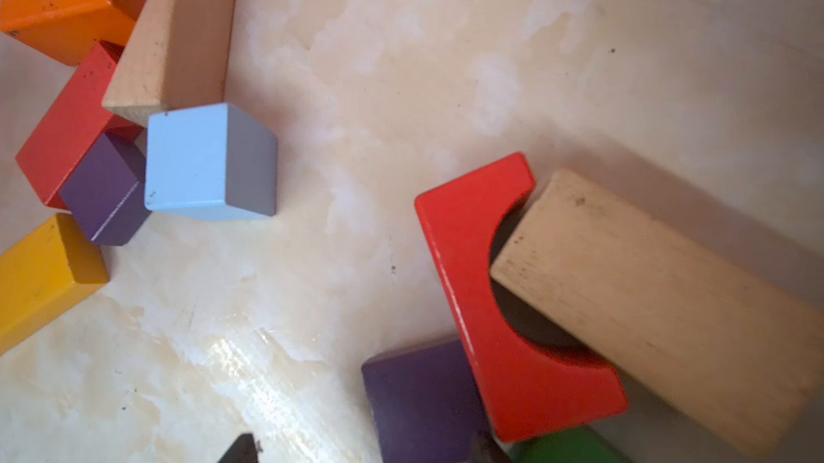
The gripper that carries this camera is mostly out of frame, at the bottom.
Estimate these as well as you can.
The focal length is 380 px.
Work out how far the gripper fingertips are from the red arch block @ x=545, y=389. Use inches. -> 1.8in
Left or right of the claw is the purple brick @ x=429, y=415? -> right
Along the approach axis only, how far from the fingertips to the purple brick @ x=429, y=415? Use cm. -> 0.9cm
